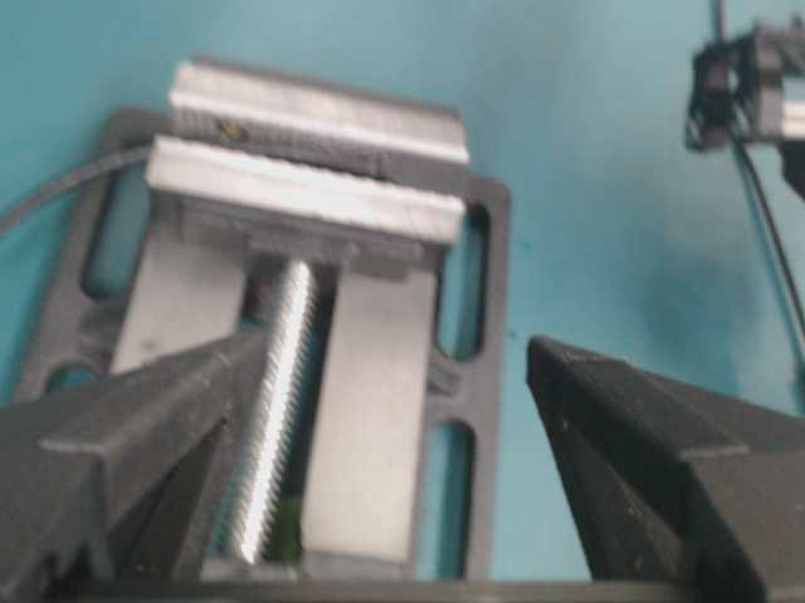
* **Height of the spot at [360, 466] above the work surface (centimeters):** 2.7
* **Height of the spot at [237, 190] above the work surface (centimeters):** 5.4
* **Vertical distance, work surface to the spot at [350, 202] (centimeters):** 5.3
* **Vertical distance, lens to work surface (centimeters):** 26.6
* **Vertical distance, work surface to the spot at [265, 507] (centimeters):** 4.4
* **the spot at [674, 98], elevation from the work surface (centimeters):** 0.0
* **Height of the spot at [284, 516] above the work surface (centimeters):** 2.2
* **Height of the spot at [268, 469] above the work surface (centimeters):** 4.4
